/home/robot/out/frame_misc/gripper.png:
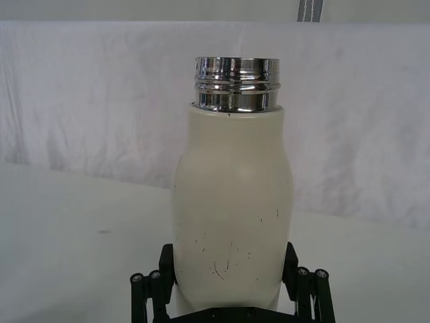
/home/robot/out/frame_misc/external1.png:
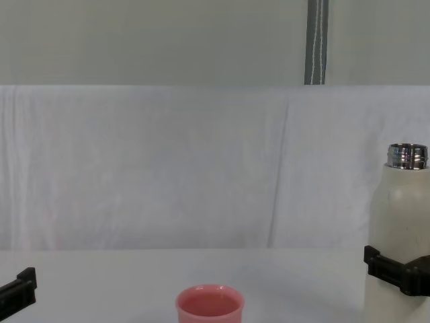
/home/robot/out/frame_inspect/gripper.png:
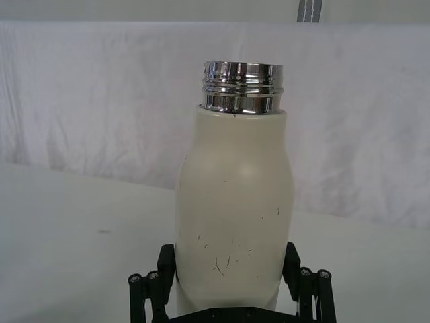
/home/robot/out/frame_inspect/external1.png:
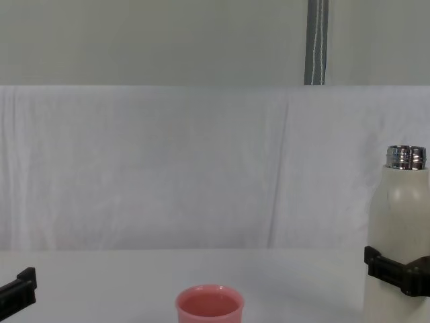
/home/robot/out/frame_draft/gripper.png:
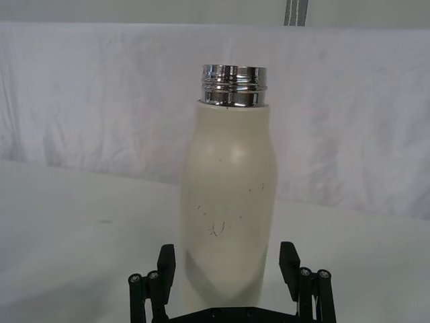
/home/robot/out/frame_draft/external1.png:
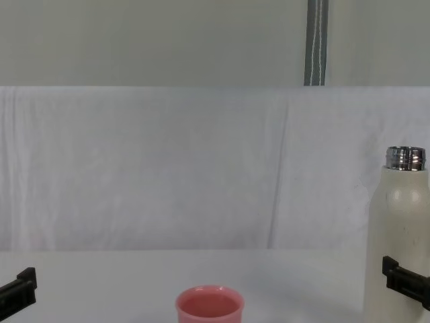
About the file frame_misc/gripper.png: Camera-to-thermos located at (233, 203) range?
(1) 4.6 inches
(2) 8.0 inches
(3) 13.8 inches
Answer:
1
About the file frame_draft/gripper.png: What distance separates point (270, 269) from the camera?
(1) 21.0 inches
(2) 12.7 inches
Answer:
2
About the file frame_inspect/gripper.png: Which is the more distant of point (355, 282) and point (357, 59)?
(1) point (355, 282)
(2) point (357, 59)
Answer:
2
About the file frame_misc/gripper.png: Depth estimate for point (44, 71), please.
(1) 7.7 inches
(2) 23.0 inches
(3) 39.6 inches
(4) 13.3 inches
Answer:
2
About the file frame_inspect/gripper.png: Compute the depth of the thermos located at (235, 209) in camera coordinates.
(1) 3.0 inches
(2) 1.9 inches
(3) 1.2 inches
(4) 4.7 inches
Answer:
4
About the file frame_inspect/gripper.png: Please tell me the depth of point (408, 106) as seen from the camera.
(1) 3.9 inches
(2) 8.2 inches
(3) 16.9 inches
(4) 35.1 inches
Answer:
3
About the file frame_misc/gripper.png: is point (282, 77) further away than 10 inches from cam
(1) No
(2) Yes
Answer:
2
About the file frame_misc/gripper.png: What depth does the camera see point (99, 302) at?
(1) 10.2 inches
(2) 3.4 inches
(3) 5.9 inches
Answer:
1
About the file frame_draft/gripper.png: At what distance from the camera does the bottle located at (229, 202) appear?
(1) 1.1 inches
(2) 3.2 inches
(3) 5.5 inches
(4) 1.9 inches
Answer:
3
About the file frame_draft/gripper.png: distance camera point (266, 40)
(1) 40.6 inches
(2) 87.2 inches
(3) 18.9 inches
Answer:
3
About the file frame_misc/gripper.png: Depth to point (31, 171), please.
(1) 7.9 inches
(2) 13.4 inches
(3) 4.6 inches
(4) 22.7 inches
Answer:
4
